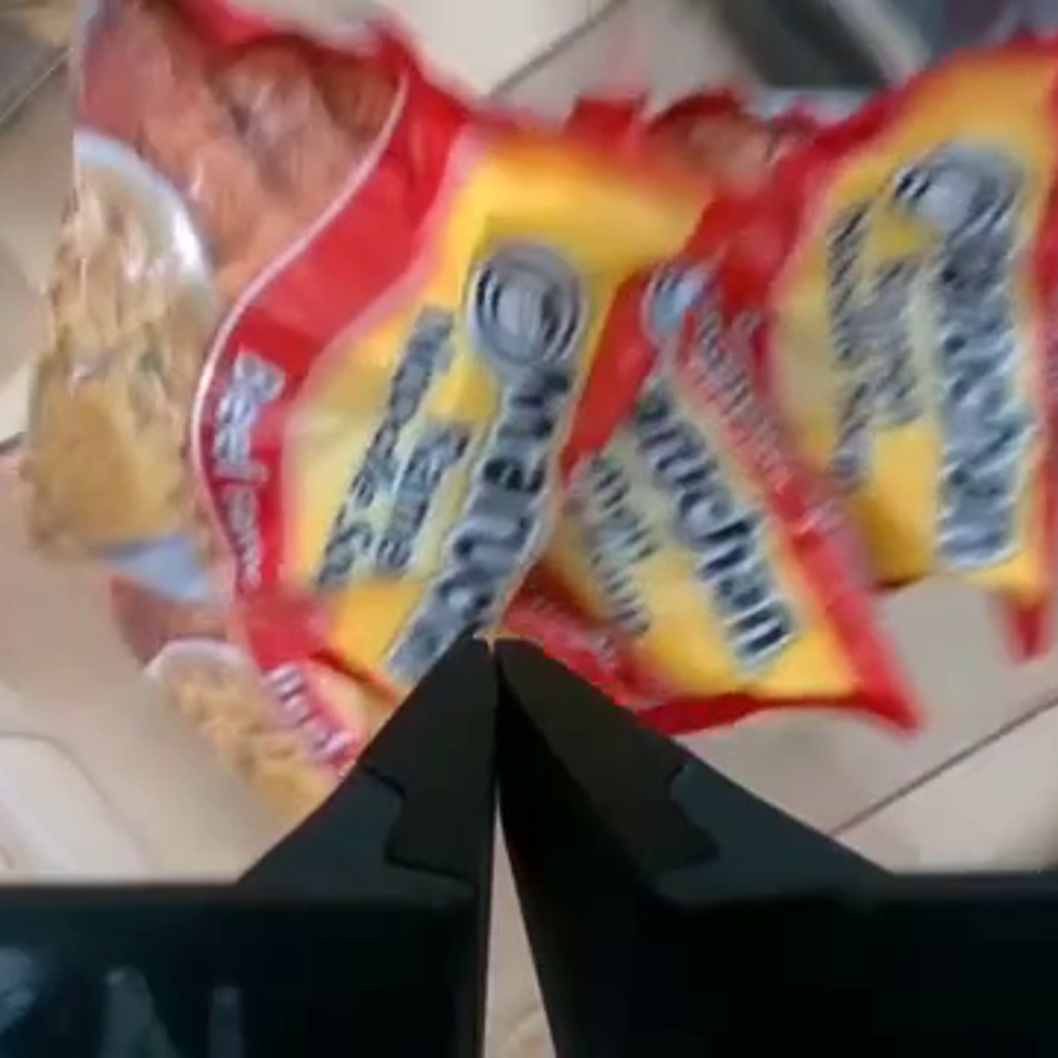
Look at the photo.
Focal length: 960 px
What's the minimum gripper opening that fits around the round logo at (524, 280), in cm? No need to be exact. Spell it out. Two centimetres
